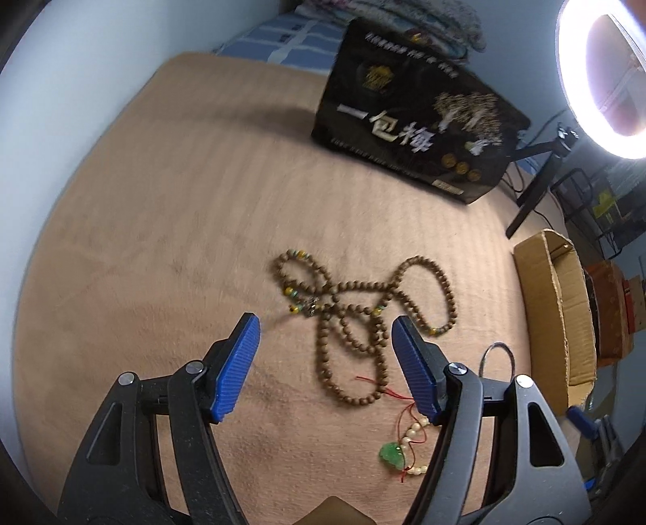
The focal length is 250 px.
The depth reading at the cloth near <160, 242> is 175 millimetres.
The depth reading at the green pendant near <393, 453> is 153 millimetres.
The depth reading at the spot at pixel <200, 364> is 74 millimetres.
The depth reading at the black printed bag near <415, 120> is 226 millimetres.
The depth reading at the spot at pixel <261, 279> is 189 millimetres.
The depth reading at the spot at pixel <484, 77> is 165 millimetres.
